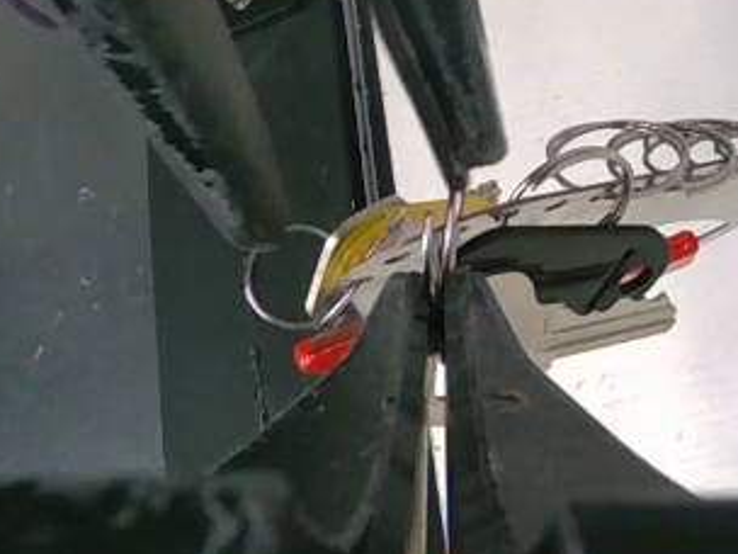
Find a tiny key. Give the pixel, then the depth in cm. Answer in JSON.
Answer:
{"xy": [559, 266], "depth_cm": 16.6}

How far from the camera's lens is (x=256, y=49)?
50.8 cm

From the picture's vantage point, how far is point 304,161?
0.483 metres

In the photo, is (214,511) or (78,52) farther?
(78,52)

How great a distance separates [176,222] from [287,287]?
0.085 m

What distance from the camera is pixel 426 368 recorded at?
0.363 ft

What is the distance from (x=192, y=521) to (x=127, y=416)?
0.528 metres

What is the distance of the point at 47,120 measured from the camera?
61.0cm

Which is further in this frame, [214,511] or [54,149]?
[54,149]

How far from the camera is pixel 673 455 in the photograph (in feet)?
1.199

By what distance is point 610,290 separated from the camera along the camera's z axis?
176 millimetres

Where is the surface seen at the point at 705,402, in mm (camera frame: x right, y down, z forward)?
(116, 43, 359)

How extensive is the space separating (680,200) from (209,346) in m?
0.354

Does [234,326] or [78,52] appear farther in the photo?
[78,52]

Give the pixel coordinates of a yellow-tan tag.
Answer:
(372, 261)

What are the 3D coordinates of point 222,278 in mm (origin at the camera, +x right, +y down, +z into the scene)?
(-69, -1, 509)

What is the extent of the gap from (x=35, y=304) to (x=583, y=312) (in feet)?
1.575

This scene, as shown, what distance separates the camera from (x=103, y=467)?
0.554m

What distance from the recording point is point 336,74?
0.475 meters
